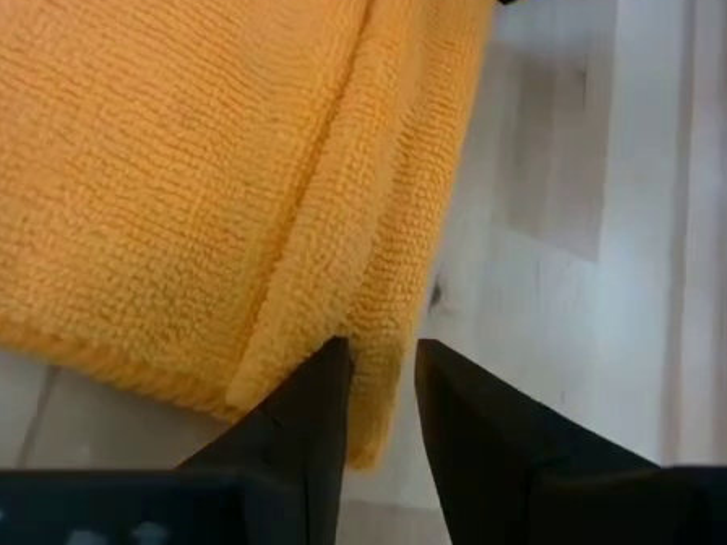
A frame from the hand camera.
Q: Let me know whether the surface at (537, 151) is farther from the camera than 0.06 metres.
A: yes
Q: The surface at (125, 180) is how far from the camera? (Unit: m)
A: Estimated at 0.095 metres.
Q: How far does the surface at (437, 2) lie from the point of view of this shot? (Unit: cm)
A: Maybe 13.0 centimetres.
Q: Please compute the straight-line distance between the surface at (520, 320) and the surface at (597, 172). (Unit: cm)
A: Around 5.5 centimetres, point to point.
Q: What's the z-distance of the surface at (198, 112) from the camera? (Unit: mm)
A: The surface at (198, 112) sits about 103 millimetres away.
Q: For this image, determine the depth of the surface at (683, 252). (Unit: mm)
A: It's 177 millimetres away.
